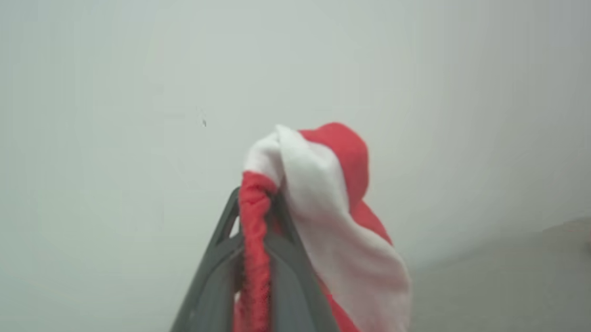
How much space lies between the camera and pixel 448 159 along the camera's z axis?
1.956ft

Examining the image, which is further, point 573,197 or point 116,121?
point 573,197

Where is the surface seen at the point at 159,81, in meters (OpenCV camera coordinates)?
(-0.173, -0.109, 0.393)

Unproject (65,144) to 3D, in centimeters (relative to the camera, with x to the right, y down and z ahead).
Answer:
(-28.6, -2.9, 36.3)

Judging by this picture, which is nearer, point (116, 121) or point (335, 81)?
point (116, 121)

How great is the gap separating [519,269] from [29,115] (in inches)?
26.61

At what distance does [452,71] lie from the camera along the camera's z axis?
0.56m

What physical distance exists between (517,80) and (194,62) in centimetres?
55.8

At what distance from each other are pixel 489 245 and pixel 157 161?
662 mm

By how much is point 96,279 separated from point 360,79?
1.588 ft

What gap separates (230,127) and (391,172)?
0.28m

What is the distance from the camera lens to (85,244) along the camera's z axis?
15.44 inches

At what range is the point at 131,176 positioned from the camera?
1.312 ft

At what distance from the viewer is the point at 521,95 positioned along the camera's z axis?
625 mm

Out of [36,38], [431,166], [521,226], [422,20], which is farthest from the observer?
[521,226]

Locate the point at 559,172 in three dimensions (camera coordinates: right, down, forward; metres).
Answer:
(0.538, 0.015, 0.713)

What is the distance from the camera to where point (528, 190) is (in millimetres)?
691

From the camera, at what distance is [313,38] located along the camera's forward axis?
1.507 ft

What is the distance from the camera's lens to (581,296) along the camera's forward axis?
0.41 m

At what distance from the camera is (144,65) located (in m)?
0.38

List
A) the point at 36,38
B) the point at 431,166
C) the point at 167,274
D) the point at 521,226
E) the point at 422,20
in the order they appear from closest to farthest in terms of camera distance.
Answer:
the point at 36,38, the point at 167,274, the point at 422,20, the point at 431,166, the point at 521,226

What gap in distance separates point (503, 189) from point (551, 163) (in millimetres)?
128

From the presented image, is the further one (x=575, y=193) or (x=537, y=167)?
(x=575, y=193)
